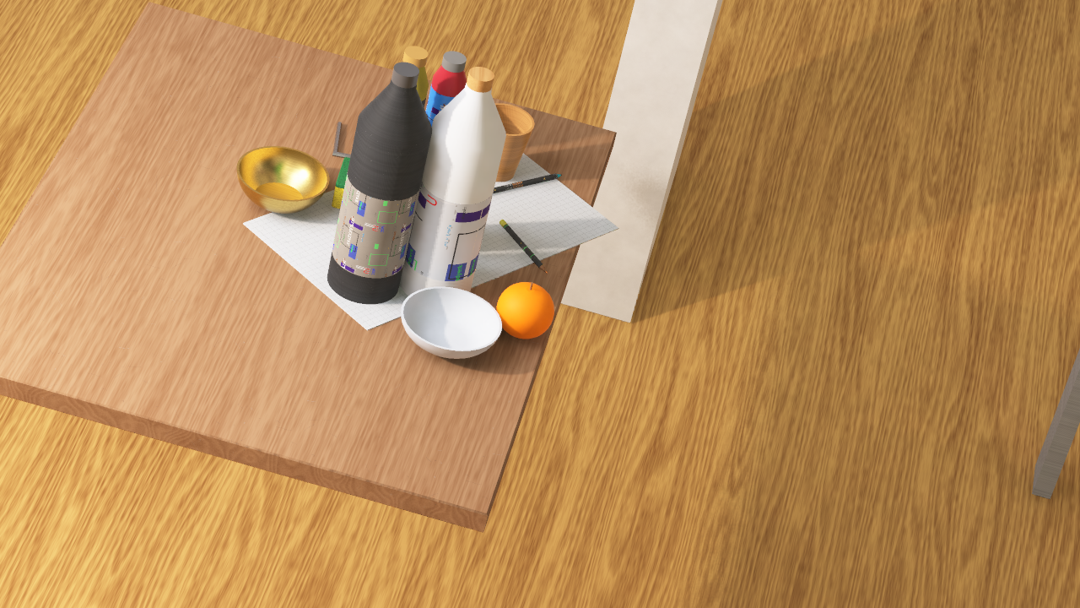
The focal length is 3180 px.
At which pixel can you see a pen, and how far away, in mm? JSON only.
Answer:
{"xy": [526, 182], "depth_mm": 4075}

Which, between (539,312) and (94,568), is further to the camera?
(94,568)

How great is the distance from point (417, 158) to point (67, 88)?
6.656 feet

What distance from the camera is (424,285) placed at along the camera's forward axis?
3825 millimetres

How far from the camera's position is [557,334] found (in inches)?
209.19

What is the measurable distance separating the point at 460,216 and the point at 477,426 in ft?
0.852

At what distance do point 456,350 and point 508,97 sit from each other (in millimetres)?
2171

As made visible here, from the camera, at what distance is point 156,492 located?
4805 mm

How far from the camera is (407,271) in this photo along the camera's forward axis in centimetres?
383.5

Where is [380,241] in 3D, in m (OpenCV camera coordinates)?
(-0.189, -0.074, 3.761)

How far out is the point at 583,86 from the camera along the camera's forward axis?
5935mm

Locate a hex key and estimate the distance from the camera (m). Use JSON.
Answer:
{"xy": [337, 143], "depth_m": 4.066}

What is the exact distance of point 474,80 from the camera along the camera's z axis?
368.2 cm

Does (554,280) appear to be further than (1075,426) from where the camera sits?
No

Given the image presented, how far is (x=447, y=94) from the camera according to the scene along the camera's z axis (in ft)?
13.409

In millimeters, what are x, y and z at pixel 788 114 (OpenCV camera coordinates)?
(469, -357, 5999)

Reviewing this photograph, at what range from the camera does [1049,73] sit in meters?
6.310

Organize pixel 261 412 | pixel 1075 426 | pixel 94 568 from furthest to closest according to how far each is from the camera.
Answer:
pixel 1075 426, pixel 94 568, pixel 261 412

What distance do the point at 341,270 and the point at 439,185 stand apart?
0.167 m
